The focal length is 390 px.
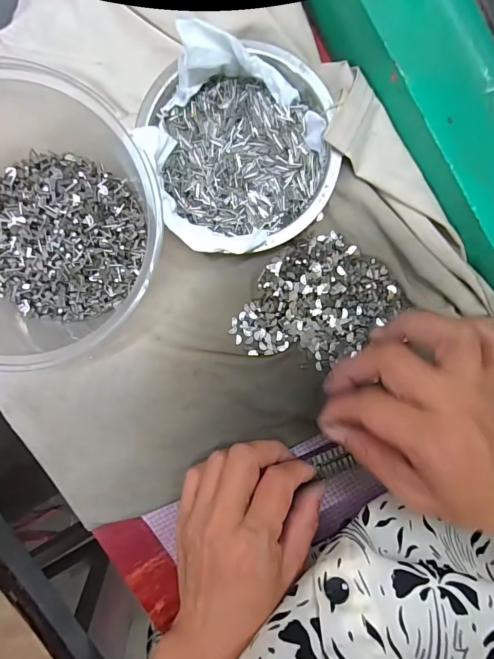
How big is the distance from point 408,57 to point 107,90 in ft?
0.593

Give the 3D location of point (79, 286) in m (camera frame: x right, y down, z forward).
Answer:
(-0.106, -0.027, 0.245)

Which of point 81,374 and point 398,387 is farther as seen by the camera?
point 81,374

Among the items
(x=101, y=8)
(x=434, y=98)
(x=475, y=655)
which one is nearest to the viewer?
(x=475, y=655)

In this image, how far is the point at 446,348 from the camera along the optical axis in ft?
0.619

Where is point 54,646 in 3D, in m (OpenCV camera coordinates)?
(-0.125, 0.205, 0.251)

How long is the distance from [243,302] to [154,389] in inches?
3.29

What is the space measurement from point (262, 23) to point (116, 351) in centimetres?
22.4

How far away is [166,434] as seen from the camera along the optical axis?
262 mm

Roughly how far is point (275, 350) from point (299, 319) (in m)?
0.026

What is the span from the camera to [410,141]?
23.3cm

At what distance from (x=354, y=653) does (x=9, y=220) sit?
0.290m

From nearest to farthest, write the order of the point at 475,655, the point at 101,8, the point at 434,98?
the point at 475,655 → the point at 434,98 → the point at 101,8

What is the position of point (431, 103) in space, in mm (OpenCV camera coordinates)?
(102, -124, 213)

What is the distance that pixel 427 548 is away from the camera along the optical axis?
0.818ft

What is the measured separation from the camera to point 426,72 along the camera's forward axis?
21.1cm

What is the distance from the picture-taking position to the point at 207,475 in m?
0.233

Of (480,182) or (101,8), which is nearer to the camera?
(480,182)

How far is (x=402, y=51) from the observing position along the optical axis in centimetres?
20.9

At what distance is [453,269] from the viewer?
0.793 feet

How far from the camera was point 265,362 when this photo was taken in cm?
26.2

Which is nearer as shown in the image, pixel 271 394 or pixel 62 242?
pixel 62 242

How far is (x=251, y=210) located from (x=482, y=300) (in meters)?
0.156
